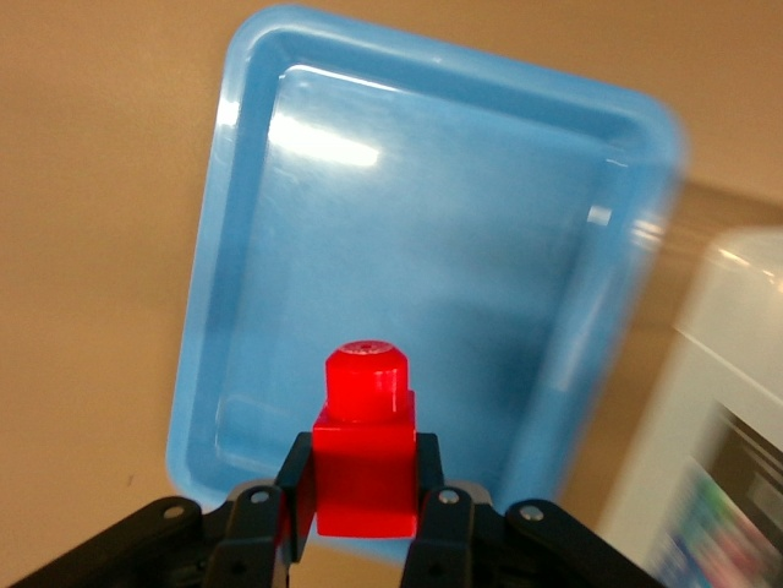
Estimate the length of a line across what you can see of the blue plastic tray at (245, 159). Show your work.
Physical span ≈ 27.2 cm
Edge pixels: (195, 248), (627, 315)
Apparent span = sqrt((627 - 195)^2 + (315 - 248)^2) = 437 px
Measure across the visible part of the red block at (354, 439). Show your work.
Physical span ≈ 3.0 cm
Edge pixels: (312, 441), (416, 438)
Apparent span = sqrt((416 - 312)^2 + (441 - 438)^2) = 104 px
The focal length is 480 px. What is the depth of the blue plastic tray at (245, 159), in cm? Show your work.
Distance = focal length * physical span / apparent span = 480 * 27.2 / 437 = 29.9 cm
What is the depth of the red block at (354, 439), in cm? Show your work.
Distance = focal length * physical span / apparent span = 480 * 3.0 / 104 = 13.8 cm
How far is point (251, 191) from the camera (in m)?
0.31
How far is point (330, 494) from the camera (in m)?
0.14
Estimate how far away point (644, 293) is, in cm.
30.7
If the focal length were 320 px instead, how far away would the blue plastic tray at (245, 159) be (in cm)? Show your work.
Distance = focal length * physical span / apparent span = 320 * 27.2 / 437 = 19.9 cm
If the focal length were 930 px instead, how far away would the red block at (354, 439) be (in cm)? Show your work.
Distance = focal length * physical span / apparent span = 930 * 3.0 / 104 = 26.8 cm
